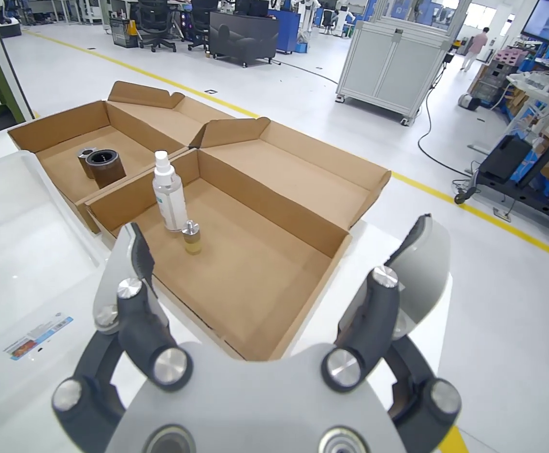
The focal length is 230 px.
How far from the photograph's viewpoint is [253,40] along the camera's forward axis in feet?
9.071

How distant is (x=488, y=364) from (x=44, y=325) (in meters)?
1.286

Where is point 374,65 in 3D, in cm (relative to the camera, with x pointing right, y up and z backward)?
(91.9, 147.7, -196.8)

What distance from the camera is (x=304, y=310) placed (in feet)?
0.848

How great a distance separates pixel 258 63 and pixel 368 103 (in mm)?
1821

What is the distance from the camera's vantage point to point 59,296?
211 millimetres

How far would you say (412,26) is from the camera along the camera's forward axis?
5.579ft

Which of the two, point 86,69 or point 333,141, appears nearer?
point 333,141

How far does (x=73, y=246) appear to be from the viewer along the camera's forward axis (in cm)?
34.1

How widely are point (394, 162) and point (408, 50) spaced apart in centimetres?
101.8

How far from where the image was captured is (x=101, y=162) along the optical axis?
390mm

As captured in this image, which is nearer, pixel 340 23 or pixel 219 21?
pixel 219 21

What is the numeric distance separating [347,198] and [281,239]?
5.74 inches

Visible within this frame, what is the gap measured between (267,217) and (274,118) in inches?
72.26

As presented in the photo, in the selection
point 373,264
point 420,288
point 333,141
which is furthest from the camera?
point 333,141

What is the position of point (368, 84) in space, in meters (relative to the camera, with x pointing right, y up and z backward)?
(0.905, 1.373, -2.093)

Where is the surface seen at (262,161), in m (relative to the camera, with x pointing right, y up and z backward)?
(-0.026, 0.133, -0.456)

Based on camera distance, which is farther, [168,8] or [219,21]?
[168,8]

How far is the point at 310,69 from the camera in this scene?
3.210 m

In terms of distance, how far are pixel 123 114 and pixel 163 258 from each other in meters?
0.389

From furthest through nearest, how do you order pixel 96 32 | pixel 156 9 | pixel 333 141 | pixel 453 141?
1. pixel 96 32
2. pixel 156 9
3. pixel 453 141
4. pixel 333 141

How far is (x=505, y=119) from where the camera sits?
278.2 centimetres

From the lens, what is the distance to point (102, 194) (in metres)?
0.325
